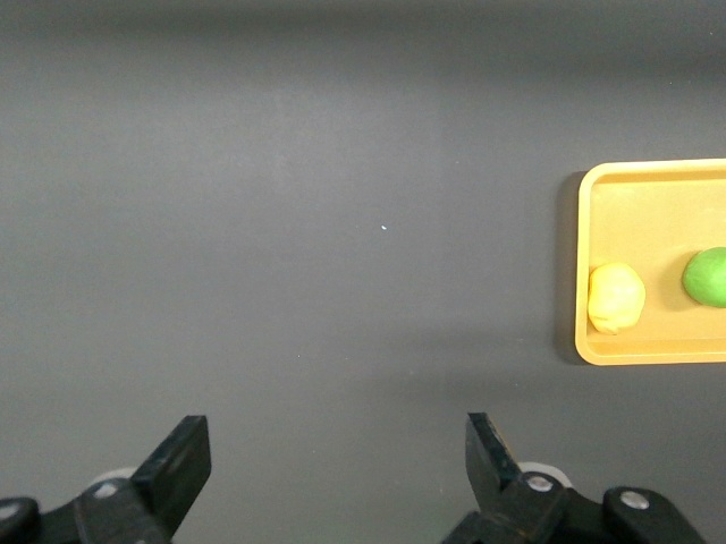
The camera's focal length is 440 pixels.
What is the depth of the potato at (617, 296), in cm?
55.9
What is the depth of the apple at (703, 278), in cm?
57.3
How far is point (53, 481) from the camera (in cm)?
65.7
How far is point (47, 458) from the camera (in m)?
0.652
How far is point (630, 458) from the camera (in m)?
0.628
